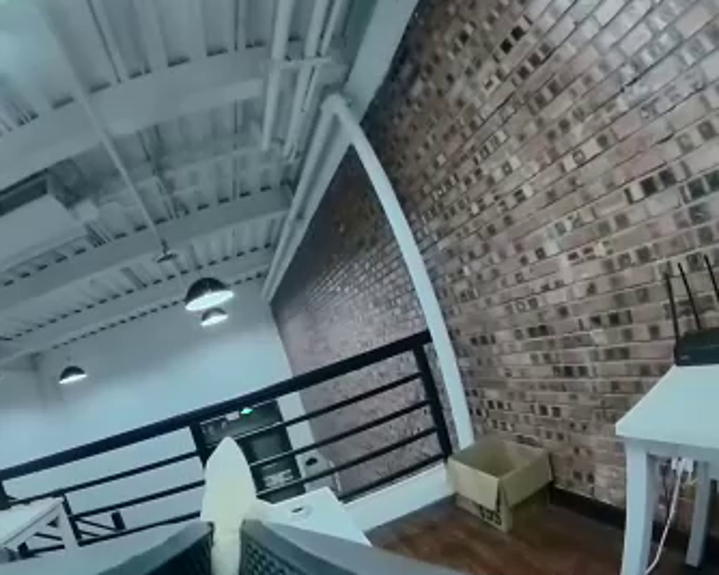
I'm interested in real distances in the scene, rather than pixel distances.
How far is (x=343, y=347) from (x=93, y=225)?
107.71 inches

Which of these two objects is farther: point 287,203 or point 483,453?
point 287,203

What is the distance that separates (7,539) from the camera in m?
0.451

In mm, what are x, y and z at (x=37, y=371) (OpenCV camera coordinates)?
(-4536, 1019, 3002)

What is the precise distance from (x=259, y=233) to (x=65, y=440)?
4.093 meters

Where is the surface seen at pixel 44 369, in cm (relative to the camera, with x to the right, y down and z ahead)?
(-445.0, 99.6, 307.0)

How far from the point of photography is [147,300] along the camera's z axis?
3.676 meters

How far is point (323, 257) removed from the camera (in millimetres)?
3254

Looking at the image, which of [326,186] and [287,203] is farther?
[287,203]

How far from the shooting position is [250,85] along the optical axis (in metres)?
1.702

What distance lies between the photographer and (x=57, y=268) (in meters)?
2.321

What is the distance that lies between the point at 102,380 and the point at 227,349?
1934 millimetres

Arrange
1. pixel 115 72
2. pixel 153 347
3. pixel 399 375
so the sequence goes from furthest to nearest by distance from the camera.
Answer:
1. pixel 153 347
2. pixel 399 375
3. pixel 115 72

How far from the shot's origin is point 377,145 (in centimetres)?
200.9

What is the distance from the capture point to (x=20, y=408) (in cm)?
265.2

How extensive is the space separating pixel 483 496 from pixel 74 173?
306.4 cm

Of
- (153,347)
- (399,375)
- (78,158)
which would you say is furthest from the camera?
(153,347)

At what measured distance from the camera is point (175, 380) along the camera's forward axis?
3876 mm

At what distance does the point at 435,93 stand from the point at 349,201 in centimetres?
111.4

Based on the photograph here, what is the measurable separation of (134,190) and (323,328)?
8.220 feet

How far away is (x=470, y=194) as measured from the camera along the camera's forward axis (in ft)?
5.076

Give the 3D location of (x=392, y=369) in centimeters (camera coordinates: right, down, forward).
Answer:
(27.8, 62.6, 258.4)
